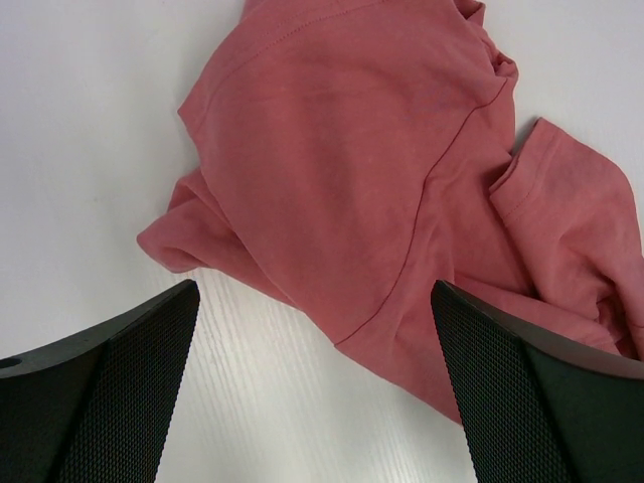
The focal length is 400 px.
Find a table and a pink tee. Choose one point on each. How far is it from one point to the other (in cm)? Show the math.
Table: pixel (81, 121), depth ~ 24.5 cm
Pink tee: pixel (372, 171), depth ~ 23.5 cm
Difference in the image plane ~ 18.5 cm
Depth difference = 24.5 - 23.5 = 1.0 cm
Straight-line distance = sqrt(difference in the image plane**2 + depth difference**2) = sqrt(18.5**2 + 1.0**2) = 18.5 cm
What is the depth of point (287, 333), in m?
0.282
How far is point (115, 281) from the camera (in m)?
0.264
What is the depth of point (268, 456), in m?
0.297
